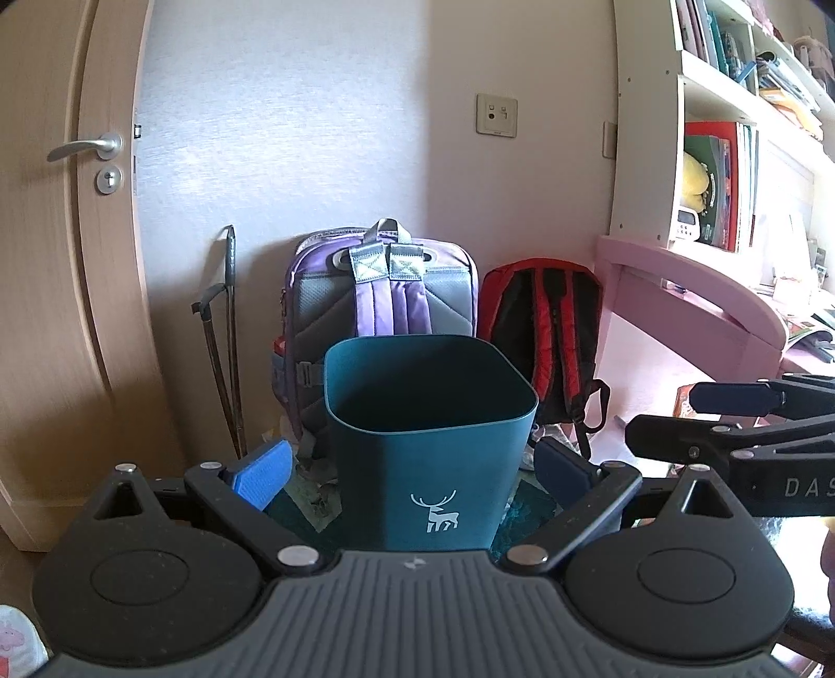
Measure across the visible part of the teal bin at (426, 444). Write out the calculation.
Physical size: about 19.4 cm
Edge pixels: (330, 443), (526, 443)
Size in pixels = 526 - 330 = 196 px
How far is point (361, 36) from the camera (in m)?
0.55
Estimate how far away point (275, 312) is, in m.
0.74
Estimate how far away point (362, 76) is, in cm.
58.4
